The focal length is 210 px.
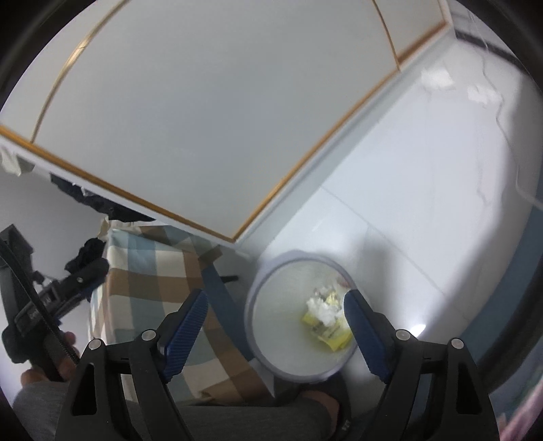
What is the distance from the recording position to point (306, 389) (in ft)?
1.113

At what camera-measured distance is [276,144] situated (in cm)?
42.4

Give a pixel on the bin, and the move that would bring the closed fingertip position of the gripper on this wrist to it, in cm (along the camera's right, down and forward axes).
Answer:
(272, 339), offset (-1.1, 15.9, 22.6)

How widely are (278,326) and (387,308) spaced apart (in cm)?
25.3

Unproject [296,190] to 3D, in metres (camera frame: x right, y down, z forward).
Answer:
(0.051, -0.115, 0.544)

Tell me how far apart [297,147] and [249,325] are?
39.3 centimetres

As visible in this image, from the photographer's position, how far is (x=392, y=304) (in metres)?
0.408

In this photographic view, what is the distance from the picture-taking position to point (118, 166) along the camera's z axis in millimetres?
270

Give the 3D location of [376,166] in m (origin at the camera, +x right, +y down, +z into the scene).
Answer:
(0.274, -0.189, 0.516)

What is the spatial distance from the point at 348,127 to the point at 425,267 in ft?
1.319

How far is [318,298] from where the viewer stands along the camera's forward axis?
468 millimetres

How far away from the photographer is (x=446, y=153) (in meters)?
0.394

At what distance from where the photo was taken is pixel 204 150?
1.145 feet

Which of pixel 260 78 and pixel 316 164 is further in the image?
pixel 316 164

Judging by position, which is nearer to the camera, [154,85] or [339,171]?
[154,85]

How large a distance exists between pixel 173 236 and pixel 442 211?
667 mm

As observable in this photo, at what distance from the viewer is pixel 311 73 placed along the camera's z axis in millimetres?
336

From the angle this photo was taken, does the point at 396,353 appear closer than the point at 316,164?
Yes
